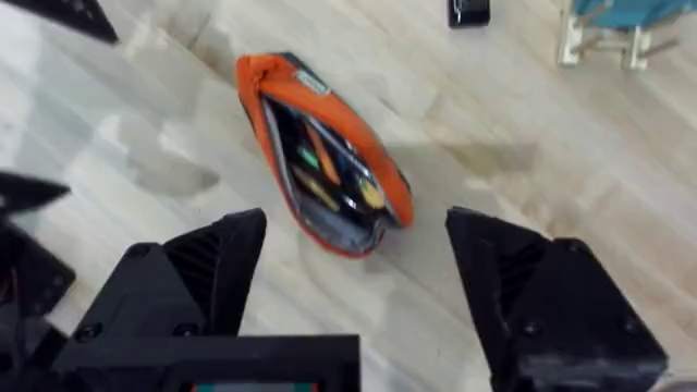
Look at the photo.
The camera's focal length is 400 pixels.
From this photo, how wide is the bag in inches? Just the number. 3.9
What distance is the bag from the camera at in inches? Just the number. 15.9
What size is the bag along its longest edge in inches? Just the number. 8.4
